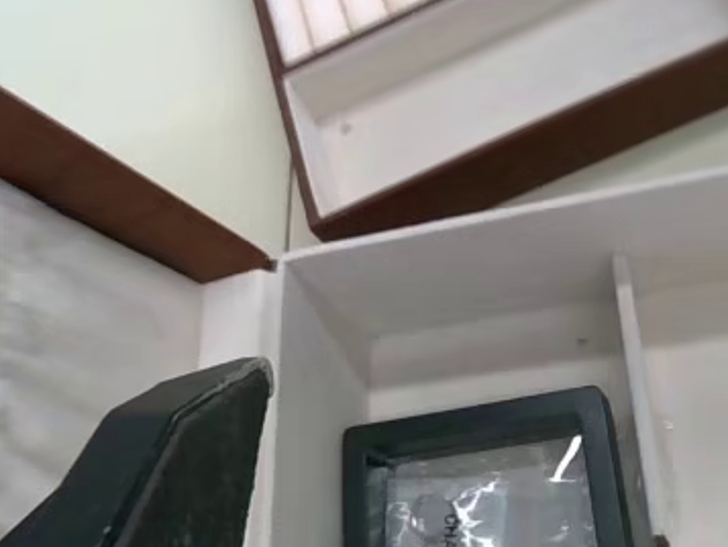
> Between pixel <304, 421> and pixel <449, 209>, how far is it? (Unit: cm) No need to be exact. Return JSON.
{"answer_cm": 9}
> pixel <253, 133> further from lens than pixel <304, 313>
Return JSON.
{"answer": true}
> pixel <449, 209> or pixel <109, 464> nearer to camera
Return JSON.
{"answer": "pixel <109, 464>"}
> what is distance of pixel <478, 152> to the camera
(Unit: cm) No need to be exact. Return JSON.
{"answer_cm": 24}
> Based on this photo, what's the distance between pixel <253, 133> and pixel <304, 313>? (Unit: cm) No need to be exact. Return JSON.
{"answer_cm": 12}
